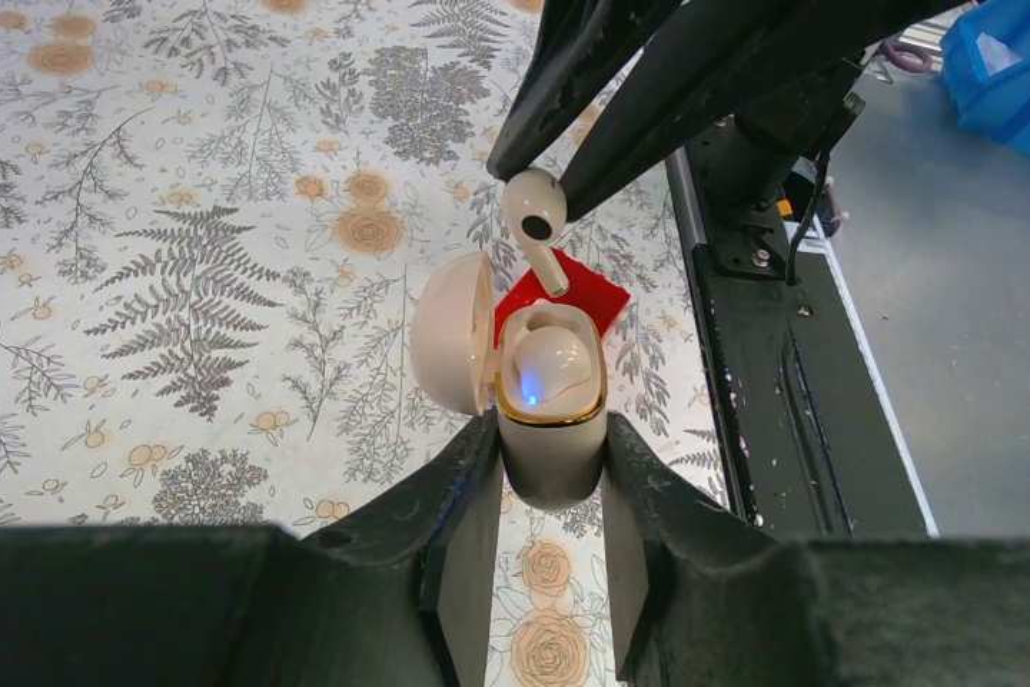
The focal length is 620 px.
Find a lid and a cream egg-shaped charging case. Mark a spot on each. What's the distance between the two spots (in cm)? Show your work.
Lid: at (452, 311), depth ≈ 11.7 cm
Cream egg-shaped charging case: at (469, 375), depth ≈ 11.6 cm
Offset across the image ≈ 1.3 cm
Depth offset = 11.7 - 11.6 = 0.1 cm
Distance = sqrt(offset across the image^2 + depth offset^2) = sqrt(1.3^2 + 0.1^2) = 1.3 cm
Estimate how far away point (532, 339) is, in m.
0.124
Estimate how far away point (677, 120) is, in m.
0.122
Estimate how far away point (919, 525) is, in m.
0.391
